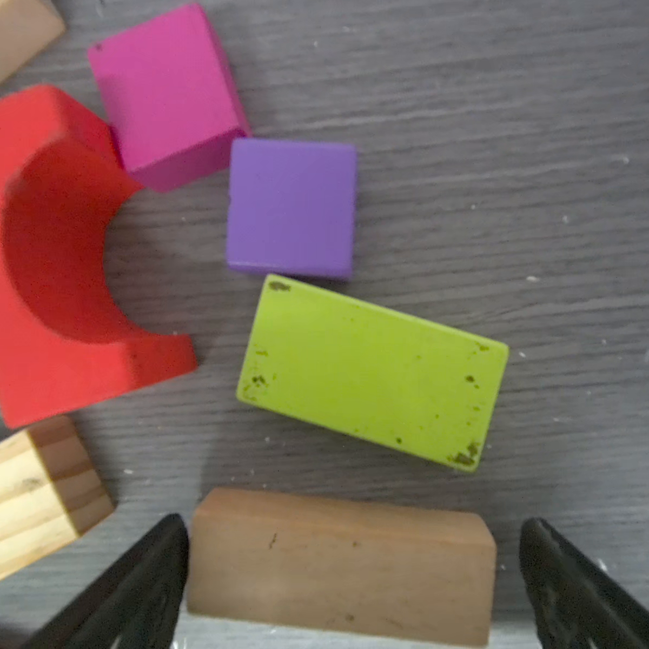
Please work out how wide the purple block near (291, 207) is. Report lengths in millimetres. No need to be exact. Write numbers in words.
Thirty millimetres.

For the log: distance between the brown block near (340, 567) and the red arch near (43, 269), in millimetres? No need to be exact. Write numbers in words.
Ninety-four millimetres.

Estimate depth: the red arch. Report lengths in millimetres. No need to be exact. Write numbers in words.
Eighty-two millimetres.

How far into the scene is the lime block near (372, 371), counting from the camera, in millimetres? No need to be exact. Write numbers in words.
Eighty-six millimetres.

